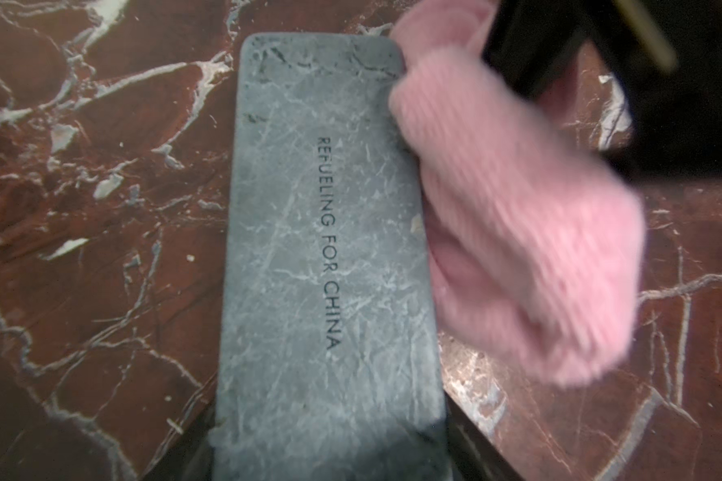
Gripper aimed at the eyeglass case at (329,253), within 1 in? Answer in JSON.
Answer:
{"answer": false}
